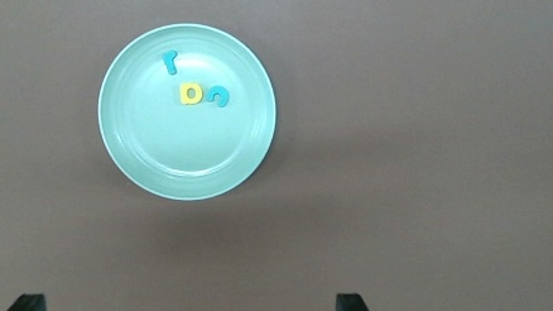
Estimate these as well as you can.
In this image, is the pale mint-green plate at column 187, row 152 less than 20 centimeters from the tips of the fingers? no
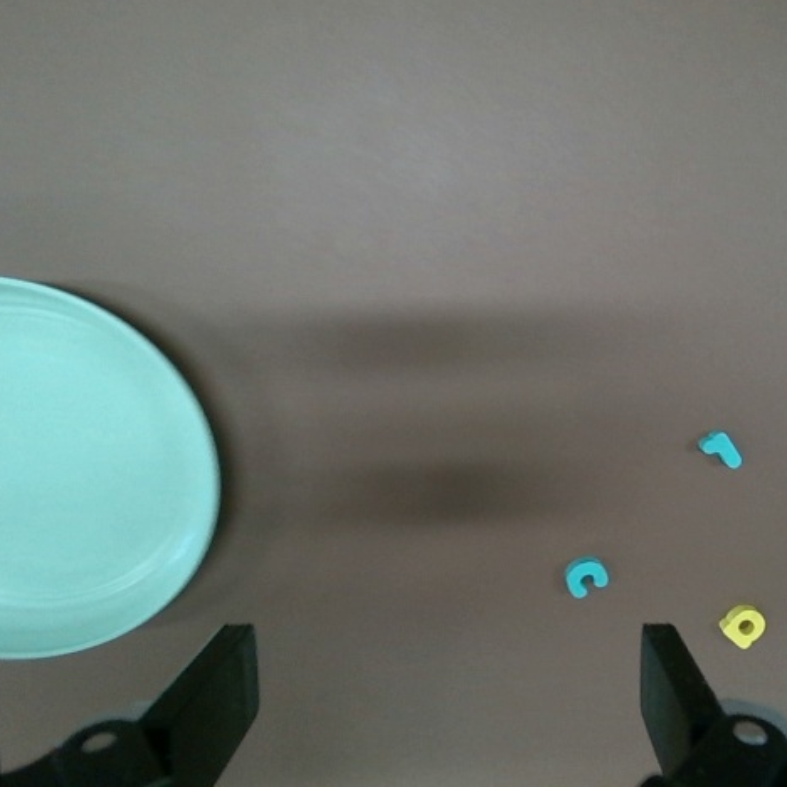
In this image, is the pale mint-green plate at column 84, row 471 less than 20 centimeters from the tips of the fingers? no
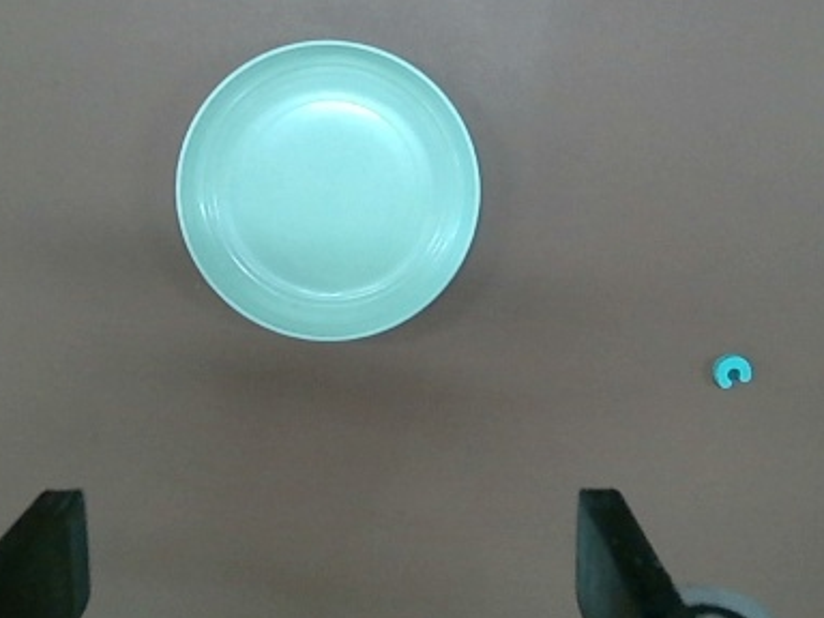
In this image, is the pale mint-green plate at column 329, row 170 less than 18 centimeters from the tips of the fingers? no
